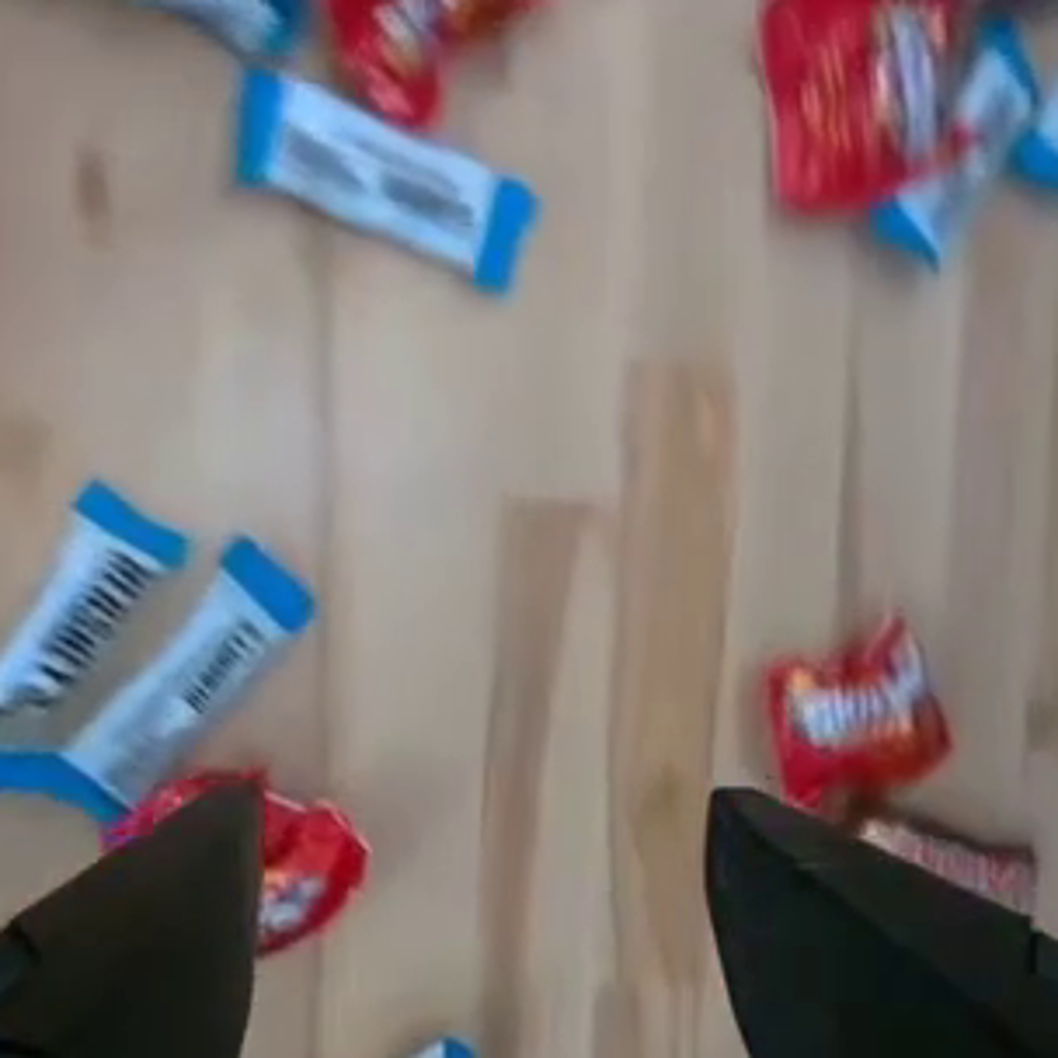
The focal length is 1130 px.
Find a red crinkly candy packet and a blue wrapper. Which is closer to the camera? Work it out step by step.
Red crinkly candy packet: at (857, 725), depth ≈ 38.3 cm
Blue wrapper: at (325, 154), depth ≈ 32.5 cm
Depths: 32.5 < 38.3
Closer to the camera: blue wrapper
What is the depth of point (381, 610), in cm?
35.7
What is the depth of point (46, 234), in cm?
32.0
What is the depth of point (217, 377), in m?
0.336
